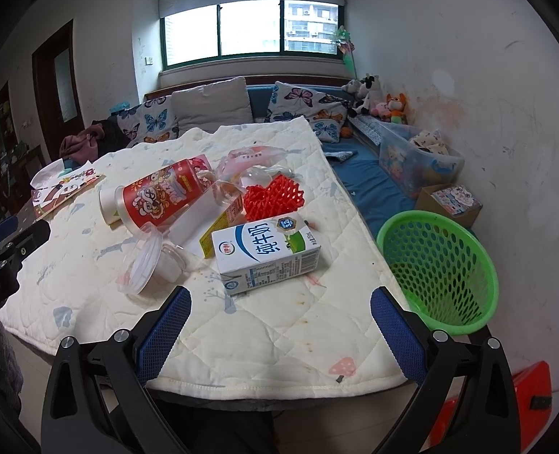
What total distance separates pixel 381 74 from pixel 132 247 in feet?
6.135

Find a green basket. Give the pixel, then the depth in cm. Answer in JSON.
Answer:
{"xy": [439, 274], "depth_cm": 41.7}

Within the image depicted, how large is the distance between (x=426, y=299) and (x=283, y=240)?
18.23 inches

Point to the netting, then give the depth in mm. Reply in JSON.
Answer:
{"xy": [273, 198], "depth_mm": 274}

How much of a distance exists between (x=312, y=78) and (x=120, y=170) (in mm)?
1875

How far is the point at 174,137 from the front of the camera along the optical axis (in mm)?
1507

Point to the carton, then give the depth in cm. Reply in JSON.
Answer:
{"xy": [266, 254], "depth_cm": 21.9}

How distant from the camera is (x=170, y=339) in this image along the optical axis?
8.0cm

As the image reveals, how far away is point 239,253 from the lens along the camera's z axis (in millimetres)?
221

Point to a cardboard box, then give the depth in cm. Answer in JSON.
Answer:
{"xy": [454, 202], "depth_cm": 74.0}

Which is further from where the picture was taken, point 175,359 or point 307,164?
point 307,164

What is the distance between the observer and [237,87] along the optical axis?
1391 millimetres

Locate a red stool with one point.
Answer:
(532, 386)

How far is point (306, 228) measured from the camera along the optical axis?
248 mm

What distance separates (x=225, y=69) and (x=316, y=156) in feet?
6.928

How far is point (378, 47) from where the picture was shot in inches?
47.27

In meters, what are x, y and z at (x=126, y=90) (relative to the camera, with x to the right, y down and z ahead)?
(-1.393, -1.233, 1.374)

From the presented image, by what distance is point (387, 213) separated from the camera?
821 mm

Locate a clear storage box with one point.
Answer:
(420, 159)

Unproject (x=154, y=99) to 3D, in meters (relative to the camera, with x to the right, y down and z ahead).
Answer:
(-0.997, -1.009, 1.350)

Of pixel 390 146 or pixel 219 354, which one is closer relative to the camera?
pixel 219 354

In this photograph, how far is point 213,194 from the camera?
334 millimetres

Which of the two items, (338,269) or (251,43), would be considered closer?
(338,269)
